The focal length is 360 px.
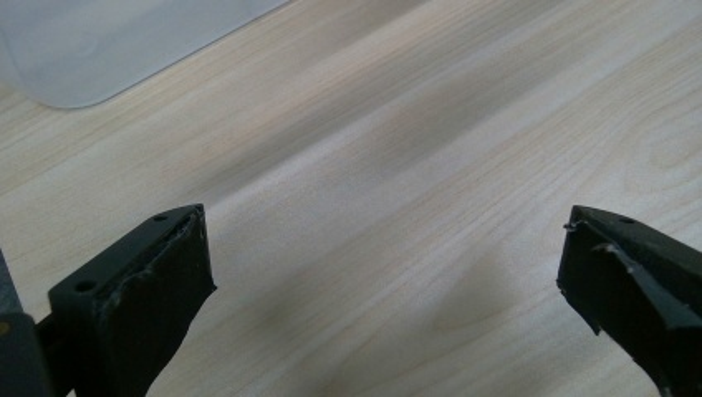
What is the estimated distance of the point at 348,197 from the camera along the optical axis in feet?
0.42

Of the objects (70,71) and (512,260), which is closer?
(512,260)

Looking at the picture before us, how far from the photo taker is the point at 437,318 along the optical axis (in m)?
0.12

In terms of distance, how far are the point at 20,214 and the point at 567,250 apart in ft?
0.58

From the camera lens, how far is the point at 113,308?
59 millimetres

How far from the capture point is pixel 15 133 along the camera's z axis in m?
0.14

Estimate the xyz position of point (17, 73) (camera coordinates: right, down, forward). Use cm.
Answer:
(-13.4, -5.0, 14.4)

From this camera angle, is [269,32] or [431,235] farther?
[269,32]

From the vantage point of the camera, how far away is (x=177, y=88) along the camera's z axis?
14.0cm

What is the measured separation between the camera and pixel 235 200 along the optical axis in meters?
0.13

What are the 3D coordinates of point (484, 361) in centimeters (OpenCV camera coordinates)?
(4.2, 5.1, 11.2)

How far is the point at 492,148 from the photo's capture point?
130 millimetres

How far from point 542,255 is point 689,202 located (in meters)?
0.06

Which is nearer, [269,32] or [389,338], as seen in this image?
[389,338]

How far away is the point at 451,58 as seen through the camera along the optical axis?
5.48 inches

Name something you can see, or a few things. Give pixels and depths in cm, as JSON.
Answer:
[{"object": "translucent bin", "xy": [100, 50], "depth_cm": 14.5}]

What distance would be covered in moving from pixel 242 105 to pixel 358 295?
0.08 meters

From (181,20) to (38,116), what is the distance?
67 millimetres
